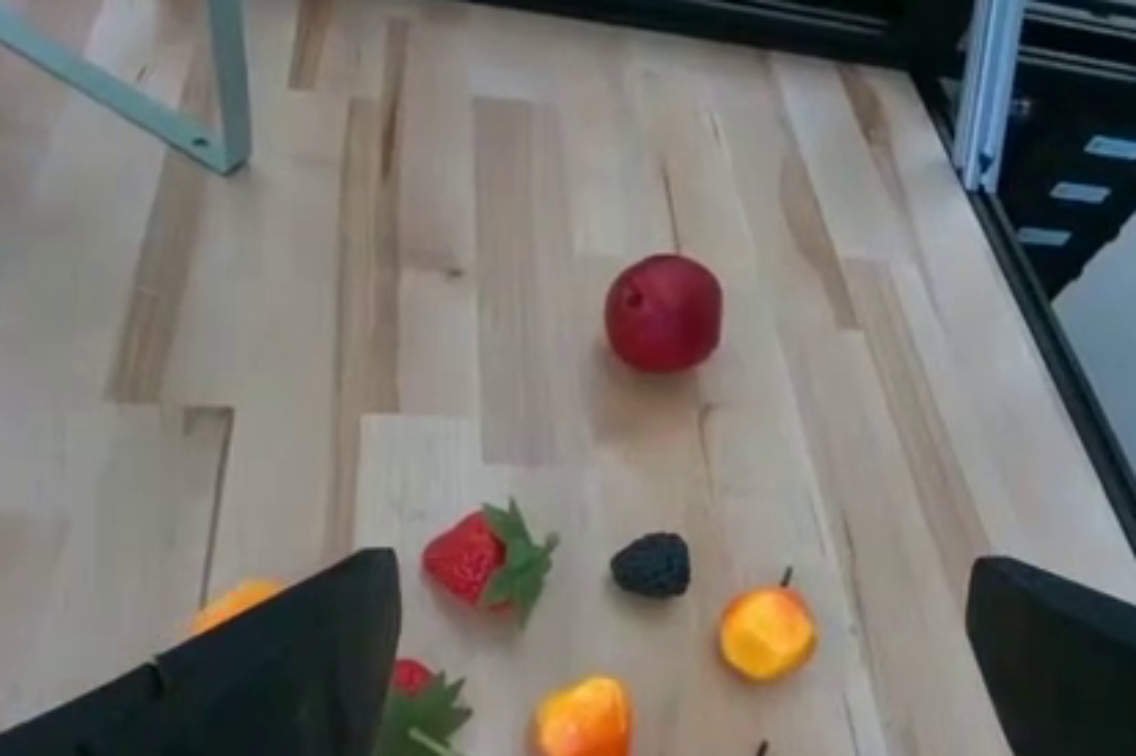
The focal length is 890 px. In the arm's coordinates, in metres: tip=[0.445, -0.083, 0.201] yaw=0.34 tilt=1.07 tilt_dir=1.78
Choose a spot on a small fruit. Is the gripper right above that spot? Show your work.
Small fruit: at (587, 729)
Where the gripper would land: below the picture
Error right in the picture ≈ 0.020 m
Error up in the picture ≈ 0.045 m
Picture right, in the arm's axes = (cos(yaw), sin(yaw)) = (cos(0.34), sin(0.34)) = (0.943, 0.333)
Picture up, in the arm's axes = (-sin(yaw), cos(yaw)) = (-0.333, 0.943)
Move = error right * picture right + error up * picture up = 0.020 * (0.943, 0.333) + 0.045 * (-0.333, 0.943) = (0.004, 0.049) m
New position = tip + move = (0.445, -0.083) + (0.004, 0.049) = (0.449, -0.034) m
Distance to move = sqrt(0.004^2 + 0.049^2) = 0.049 m
Lined up (within 0.02 m)? 0.049 >= 0.02, so no
